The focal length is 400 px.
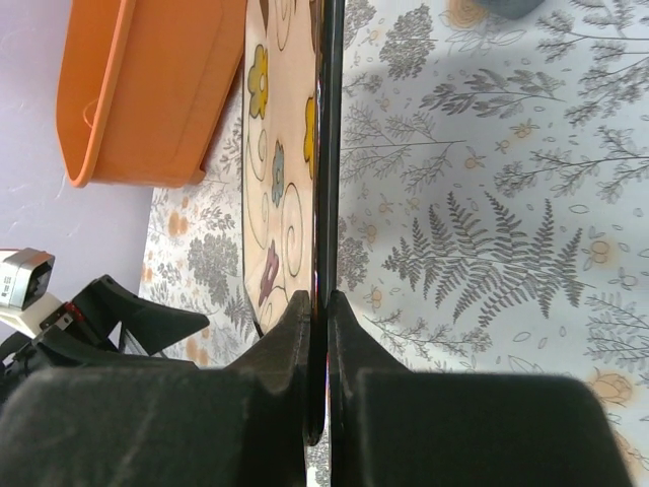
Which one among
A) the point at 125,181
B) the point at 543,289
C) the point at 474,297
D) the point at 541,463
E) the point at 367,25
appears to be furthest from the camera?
the point at 125,181

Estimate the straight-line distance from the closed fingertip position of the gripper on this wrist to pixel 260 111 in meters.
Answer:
0.14

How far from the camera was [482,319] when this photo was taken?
0.29 m

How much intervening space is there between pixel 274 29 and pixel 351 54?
0.22 meters

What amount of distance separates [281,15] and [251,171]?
9.8cm

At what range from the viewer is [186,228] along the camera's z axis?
65.8cm

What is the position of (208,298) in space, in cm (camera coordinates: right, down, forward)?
(-17.4, 7.6, 59.4)

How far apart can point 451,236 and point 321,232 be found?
0.22 meters

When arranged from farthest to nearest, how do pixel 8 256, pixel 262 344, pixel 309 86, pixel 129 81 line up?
pixel 129 81 > pixel 8 256 > pixel 309 86 > pixel 262 344

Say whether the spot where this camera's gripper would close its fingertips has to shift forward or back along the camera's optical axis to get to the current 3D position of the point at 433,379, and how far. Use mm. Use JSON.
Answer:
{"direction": "back", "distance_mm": 115}

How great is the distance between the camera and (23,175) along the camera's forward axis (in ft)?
2.16

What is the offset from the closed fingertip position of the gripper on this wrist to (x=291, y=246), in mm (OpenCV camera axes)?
(-13, -20, 28)

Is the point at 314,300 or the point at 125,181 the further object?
the point at 125,181

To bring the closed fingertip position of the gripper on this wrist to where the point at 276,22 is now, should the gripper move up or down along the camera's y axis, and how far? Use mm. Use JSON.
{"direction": "up", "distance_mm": 133}

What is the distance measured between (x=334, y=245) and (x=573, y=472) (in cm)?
9.5

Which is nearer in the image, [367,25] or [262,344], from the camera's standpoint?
[262,344]

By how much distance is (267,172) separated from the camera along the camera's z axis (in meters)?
0.22

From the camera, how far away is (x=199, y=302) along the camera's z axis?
0.61m

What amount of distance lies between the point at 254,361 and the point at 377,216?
29.7cm

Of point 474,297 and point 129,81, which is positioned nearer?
point 474,297

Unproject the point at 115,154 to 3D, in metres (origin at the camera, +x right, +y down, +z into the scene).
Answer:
(-0.266, -0.118, 0.501)

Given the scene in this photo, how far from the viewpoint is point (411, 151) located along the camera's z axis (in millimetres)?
343

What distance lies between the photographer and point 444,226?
12.48 inches

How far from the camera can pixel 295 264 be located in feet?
0.56

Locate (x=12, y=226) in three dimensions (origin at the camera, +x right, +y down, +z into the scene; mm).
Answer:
(-531, -36, 670)

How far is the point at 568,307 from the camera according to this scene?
25.2 centimetres

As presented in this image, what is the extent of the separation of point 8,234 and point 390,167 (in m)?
0.68
